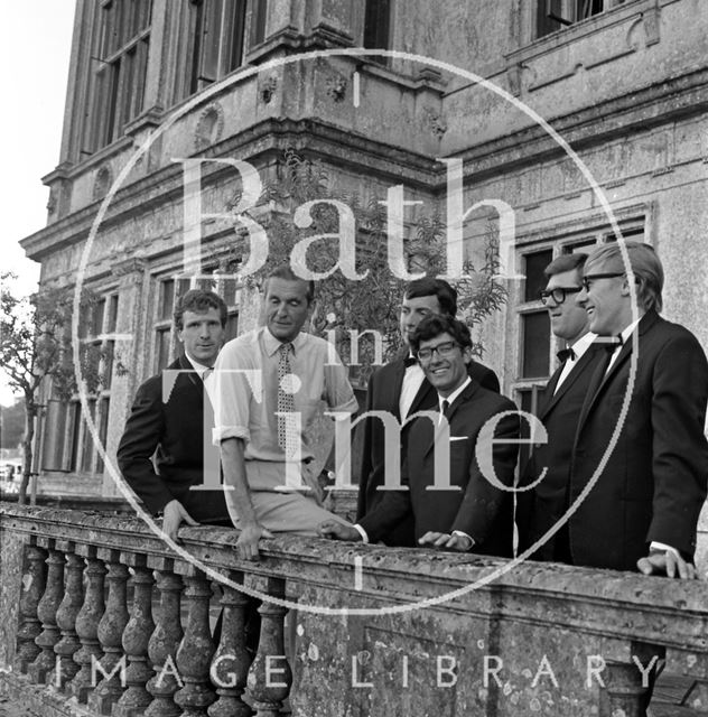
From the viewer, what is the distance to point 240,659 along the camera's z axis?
3.47 metres

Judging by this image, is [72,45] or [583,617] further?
[72,45]

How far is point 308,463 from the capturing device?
13.3 feet

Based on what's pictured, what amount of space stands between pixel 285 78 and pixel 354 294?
13.4ft

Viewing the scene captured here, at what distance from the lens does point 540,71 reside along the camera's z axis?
10172 millimetres

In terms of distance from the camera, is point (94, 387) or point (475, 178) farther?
point (94, 387)

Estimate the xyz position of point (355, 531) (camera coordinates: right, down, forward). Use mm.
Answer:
(6, 614, 3539)

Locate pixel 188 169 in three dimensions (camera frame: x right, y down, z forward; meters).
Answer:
(-1.95, -2.22, 11.75)

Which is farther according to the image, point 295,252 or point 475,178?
point 475,178

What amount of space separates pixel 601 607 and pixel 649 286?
52.8 inches

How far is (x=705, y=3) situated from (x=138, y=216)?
759cm

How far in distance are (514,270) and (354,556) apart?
24.8ft

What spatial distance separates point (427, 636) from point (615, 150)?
741 centimetres

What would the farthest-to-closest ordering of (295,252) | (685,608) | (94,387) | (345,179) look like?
(94,387) > (345,179) > (295,252) > (685,608)

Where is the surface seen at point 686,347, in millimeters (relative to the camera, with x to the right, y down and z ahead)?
(1003, -32, 3012)

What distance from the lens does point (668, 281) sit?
28.5 ft

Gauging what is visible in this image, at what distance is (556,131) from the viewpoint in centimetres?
969

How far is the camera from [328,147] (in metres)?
10.4

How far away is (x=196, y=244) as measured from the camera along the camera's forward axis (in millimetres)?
11938

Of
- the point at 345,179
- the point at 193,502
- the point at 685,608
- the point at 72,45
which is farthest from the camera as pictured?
the point at 72,45

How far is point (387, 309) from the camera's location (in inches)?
290

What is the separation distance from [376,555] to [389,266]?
16.6 ft

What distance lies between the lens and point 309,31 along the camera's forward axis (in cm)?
1061
